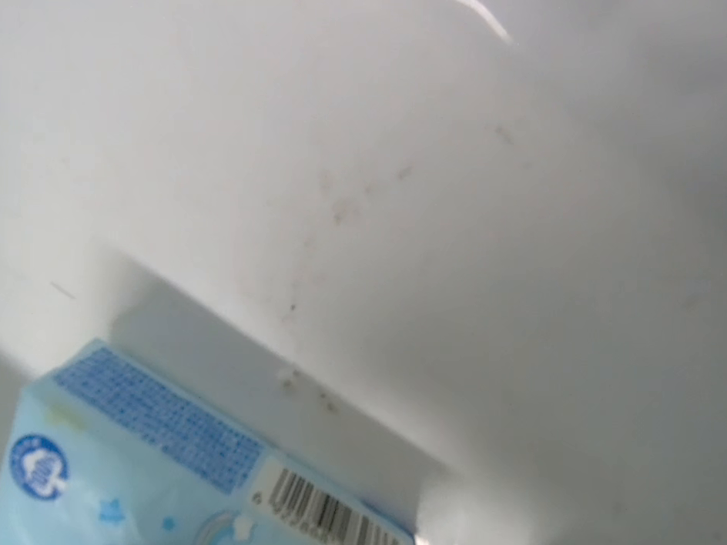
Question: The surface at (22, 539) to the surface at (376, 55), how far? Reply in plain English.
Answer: The straight-line distance between the surface at (22, 539) and the surface at (376, 55) is 9.6 cm.

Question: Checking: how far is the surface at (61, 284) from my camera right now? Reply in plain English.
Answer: The estimated depth of the surface at (61, 284) from the camera is 10.1 cm.

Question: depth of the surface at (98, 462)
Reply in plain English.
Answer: The distance between the lens and the surface at (98, 462) is 7.8 cm.

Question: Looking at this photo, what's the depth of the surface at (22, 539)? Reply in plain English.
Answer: The surface at (22, 539) has a depth from the camera of 8.2 cm.

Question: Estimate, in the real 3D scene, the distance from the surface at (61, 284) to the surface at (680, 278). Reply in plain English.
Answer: The actual distance between the surface at (61, 284) and the surface at (680, 278) is close to 11.2 cm.

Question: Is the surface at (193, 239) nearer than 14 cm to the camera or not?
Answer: yes

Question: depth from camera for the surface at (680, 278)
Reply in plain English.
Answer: In camera coordinates, the surface at (680, 278) has a depth of 8.5 cm.

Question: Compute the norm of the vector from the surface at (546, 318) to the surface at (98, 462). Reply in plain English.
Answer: The 3D distance between the surface at (546, 318) and the surface at (98, 462) comes to 7.7 cm.

